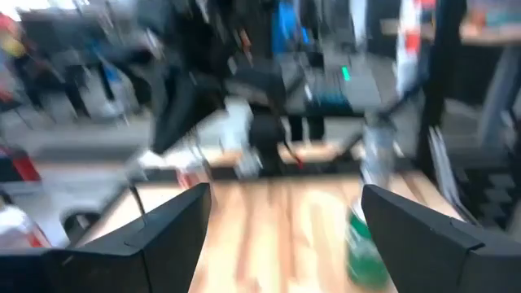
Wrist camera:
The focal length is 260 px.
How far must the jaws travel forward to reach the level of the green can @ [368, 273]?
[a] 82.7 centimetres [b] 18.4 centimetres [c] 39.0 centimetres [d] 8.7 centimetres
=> b
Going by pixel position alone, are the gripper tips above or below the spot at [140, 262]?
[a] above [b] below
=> a
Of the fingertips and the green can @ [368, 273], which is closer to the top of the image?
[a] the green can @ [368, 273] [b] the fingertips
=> b
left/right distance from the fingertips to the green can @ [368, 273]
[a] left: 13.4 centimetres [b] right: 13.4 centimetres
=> b
